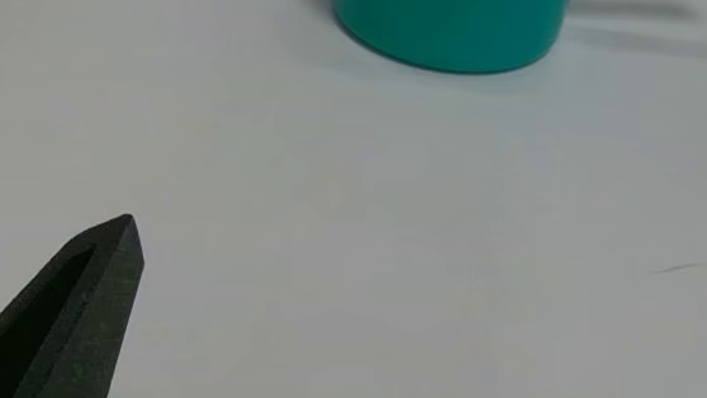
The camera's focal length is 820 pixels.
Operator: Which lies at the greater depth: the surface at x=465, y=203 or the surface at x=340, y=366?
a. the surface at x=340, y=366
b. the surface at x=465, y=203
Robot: b
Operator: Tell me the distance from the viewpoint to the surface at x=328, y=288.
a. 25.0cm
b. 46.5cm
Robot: a
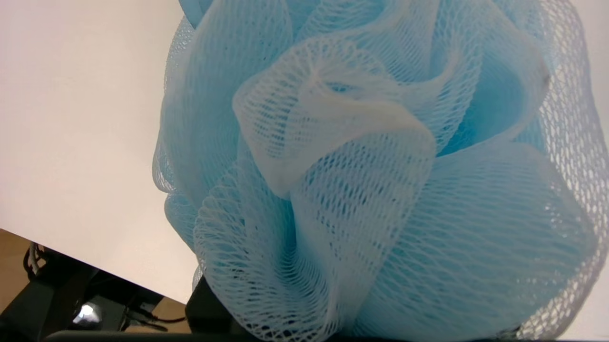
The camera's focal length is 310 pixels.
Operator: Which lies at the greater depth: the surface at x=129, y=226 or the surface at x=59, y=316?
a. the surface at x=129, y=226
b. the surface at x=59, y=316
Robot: b
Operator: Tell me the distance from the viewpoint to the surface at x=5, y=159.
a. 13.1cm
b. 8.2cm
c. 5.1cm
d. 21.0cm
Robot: d
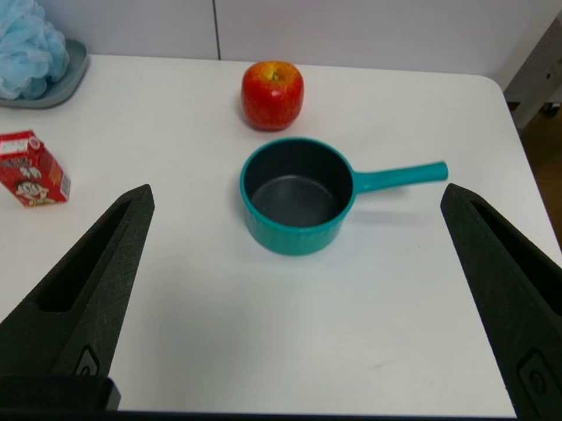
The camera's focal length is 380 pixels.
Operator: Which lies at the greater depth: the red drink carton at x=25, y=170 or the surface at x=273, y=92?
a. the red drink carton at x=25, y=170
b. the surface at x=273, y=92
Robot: b
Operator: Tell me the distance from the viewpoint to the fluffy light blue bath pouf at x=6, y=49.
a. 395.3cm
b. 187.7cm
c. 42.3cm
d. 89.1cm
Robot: c
